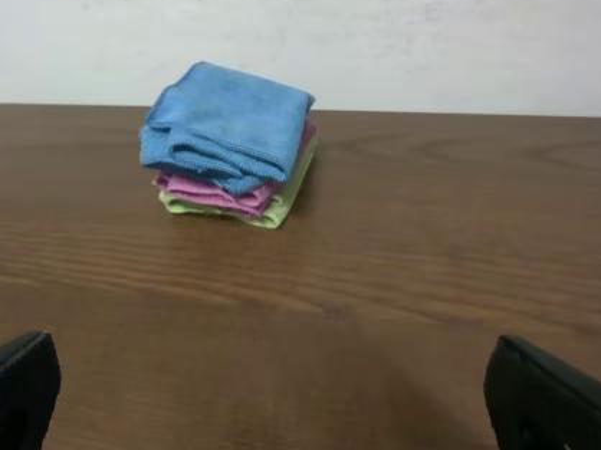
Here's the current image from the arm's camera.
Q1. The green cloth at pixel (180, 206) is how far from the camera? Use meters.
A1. ~0.426 meters.

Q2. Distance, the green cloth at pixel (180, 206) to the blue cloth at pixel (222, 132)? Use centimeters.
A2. ~9.0 centimeters.

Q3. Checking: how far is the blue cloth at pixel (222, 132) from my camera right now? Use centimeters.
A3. ~37.5 centimeters.

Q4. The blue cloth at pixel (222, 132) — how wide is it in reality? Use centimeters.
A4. ~12.6 centimeters.

